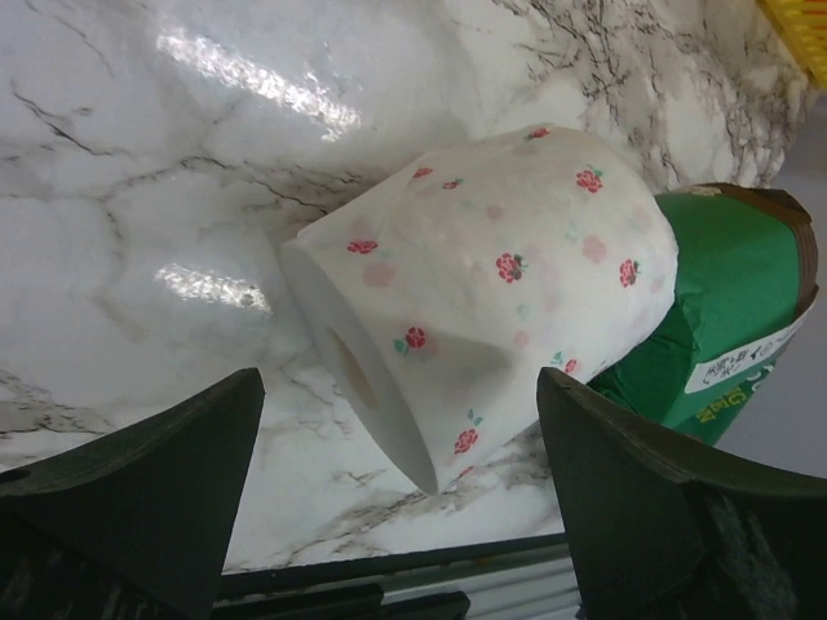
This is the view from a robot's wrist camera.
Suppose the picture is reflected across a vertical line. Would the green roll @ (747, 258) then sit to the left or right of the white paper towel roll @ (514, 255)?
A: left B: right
A: left
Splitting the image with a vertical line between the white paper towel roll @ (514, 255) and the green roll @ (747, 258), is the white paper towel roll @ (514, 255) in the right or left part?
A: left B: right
A: left
